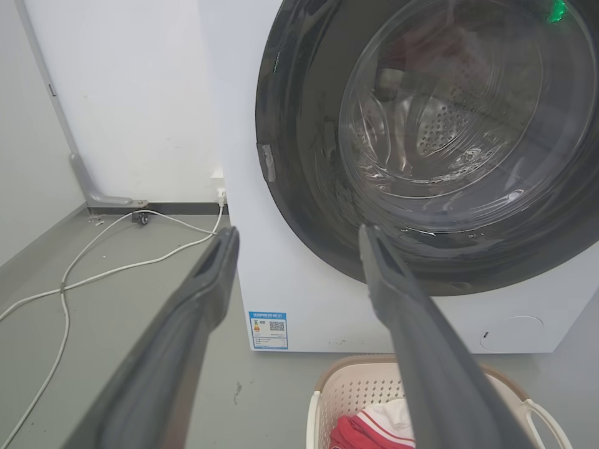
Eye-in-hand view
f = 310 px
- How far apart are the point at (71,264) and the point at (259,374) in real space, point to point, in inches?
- approx. 29.0 in
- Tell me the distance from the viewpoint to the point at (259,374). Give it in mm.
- approx. 622 mm
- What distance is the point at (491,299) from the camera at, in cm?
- approx. 51.7 cm
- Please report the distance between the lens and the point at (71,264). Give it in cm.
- approx. 95.6 cm
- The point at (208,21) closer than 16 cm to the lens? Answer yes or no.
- no
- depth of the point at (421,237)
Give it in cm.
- approx. 43.4 cm
